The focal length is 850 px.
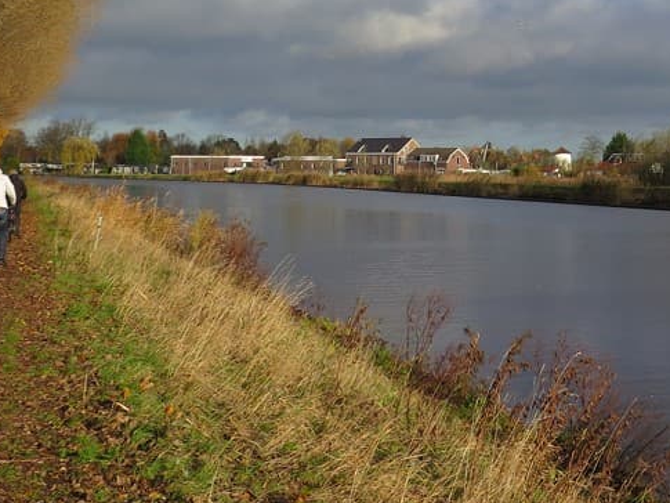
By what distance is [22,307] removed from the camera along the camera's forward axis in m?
10.3

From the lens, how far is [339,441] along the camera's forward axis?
6.52 meters

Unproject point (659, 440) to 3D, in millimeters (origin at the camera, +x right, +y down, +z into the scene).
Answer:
(3560, 2070, 9623)

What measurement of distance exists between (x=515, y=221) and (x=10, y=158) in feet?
118

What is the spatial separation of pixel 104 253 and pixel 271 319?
538cm

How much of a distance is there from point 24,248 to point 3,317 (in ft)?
27.1

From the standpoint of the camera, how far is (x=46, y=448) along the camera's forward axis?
535cm

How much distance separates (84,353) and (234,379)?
143 centimetres

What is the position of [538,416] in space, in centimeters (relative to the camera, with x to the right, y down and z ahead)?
(188, 154, 809)

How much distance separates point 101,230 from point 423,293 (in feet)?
23.9

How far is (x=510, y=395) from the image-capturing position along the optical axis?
35.7 ft

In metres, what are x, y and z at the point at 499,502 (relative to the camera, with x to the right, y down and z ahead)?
(1.11, 1.70, 5.89)

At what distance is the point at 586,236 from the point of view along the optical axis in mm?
36626

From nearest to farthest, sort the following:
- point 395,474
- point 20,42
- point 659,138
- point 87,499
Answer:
point 87,499
point 395,474
point 20,42
point 659,138

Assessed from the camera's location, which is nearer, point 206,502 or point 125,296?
point 206,502

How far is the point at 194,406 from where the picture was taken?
6648mm

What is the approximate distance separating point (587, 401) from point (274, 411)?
3793 mm

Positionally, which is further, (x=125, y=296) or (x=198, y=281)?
(x=198, y=281)

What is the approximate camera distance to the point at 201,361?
26.6 feet

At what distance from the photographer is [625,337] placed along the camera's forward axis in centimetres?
1529

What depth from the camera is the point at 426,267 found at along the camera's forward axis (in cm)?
2407

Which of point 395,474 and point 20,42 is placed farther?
point 20,42

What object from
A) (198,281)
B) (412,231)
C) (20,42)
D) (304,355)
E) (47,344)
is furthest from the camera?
(412,231)
